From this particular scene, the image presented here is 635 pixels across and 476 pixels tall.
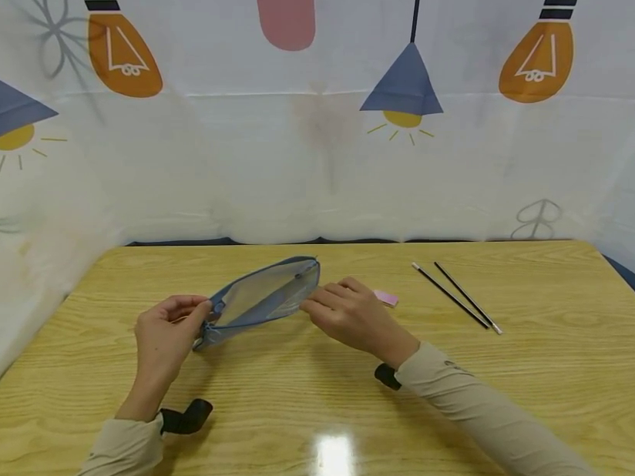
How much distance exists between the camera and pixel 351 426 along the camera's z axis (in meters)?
0.444

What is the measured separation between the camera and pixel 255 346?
0.554 metres

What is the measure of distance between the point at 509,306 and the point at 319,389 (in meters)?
0.345

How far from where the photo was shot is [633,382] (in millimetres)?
443

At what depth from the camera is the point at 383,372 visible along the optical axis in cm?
45.3

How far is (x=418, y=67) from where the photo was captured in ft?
1.644

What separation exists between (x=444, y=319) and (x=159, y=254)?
0.562 metres

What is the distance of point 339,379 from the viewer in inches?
19.76

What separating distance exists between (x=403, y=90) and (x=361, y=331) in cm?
40.2

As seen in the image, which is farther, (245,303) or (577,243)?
(577,243)

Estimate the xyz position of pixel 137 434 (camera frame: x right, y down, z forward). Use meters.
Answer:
(-0.175, 0.214, 0.368)

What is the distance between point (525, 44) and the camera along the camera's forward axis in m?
0.481

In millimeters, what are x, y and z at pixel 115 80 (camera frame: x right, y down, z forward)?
(-300, -262, 562)

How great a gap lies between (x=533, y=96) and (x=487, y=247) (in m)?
0.324

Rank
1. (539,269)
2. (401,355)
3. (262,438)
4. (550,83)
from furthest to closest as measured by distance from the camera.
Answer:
(539,269) > (550,83) > (262,438) > (401,355)

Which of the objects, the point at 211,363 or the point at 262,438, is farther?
the point at 211,363

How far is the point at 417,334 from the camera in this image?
1.776 ft

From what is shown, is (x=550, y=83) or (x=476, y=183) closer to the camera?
(x=550, y=83)

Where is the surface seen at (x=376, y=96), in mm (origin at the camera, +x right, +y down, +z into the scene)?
(93, -247, 546)

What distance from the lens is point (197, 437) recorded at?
0.453 meters

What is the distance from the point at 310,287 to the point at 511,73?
18.79 inches

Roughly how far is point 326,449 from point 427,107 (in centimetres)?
54.8

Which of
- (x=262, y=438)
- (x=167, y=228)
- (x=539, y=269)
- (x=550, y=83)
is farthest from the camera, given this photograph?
(x=167, y=228)
